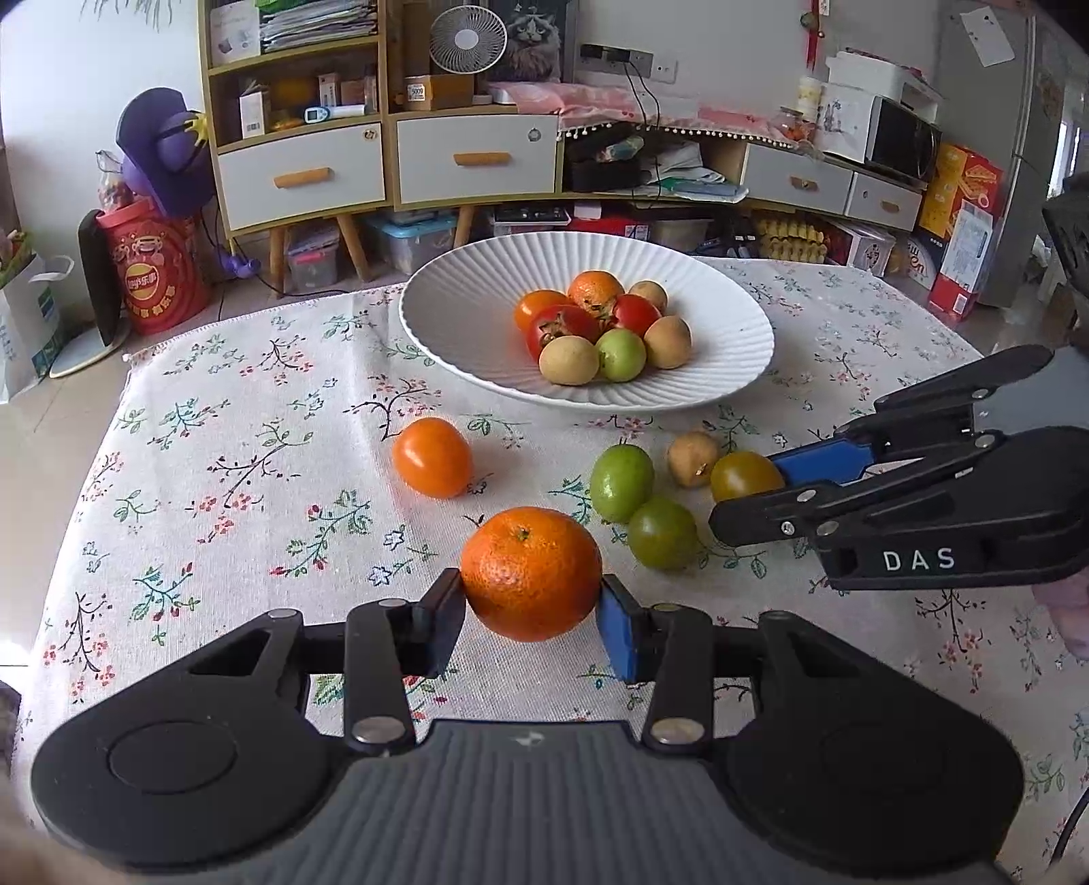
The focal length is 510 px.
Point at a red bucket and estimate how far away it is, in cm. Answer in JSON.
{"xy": [153, 250], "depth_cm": 83.7}
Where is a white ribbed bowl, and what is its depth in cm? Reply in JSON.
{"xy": [459, 302], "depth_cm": 28.2}
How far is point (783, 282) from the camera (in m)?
0.412
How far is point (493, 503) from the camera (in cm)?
21.3
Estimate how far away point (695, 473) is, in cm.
21.0
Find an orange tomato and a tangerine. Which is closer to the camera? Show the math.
Orange tomato: at (433, 456), depth ≈ 20.2 cm
Tangerine: at (531, 566), depth ≈ 12.9 cm
Comparison: 12.9 < 20.2
Answer: tangerine
